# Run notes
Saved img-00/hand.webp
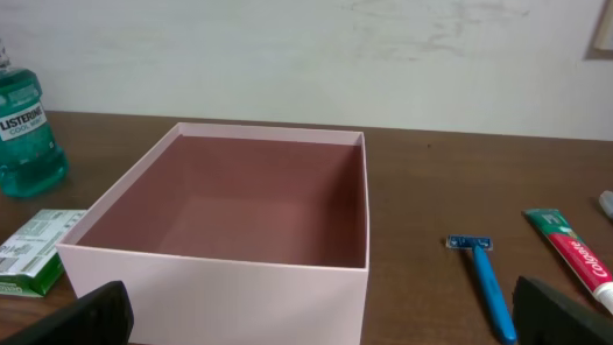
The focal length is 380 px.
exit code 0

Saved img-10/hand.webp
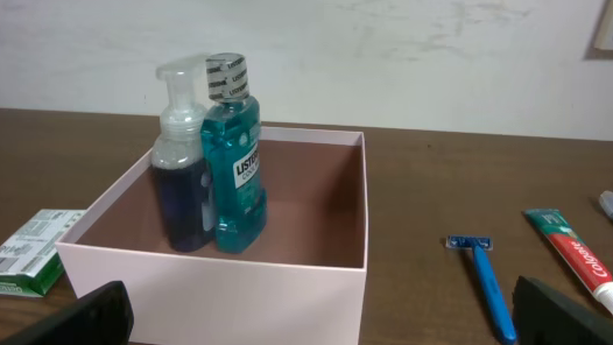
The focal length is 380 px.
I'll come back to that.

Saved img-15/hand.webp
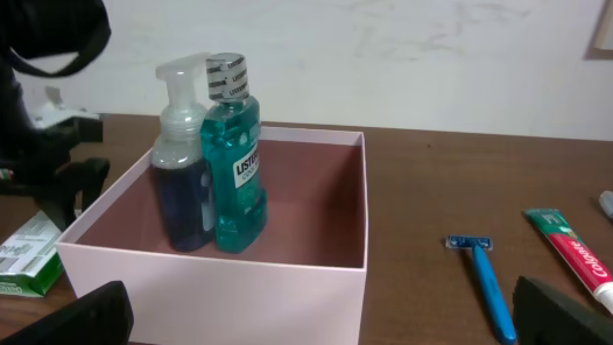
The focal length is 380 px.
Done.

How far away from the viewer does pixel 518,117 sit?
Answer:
589 millimetres
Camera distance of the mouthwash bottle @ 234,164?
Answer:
313 millimetres
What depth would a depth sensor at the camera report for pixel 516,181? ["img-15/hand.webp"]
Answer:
480 millimetres
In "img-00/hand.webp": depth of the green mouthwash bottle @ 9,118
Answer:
403 millimetres
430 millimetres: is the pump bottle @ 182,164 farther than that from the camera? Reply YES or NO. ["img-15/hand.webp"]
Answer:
NO
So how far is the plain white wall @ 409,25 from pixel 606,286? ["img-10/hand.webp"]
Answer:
398 millimetres
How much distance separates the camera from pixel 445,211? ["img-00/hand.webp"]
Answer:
423 millimetres
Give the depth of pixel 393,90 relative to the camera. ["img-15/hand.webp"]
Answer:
592 millimetres
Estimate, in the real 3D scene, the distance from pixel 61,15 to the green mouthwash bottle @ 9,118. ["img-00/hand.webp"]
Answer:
277 millimetres
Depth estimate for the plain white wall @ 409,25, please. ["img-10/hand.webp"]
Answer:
539 millimetres
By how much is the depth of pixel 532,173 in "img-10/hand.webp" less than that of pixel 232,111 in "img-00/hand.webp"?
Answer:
144 millimetres
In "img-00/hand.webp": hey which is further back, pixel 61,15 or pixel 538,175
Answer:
Pixel 61,15
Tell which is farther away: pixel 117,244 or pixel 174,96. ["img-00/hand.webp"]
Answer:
Pixel 174,96
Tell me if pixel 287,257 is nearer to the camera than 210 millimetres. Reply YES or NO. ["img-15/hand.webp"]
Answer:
NO
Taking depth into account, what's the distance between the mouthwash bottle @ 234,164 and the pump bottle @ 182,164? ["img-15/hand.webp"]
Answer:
43 millimetres
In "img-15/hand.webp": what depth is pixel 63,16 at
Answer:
266 millimetres
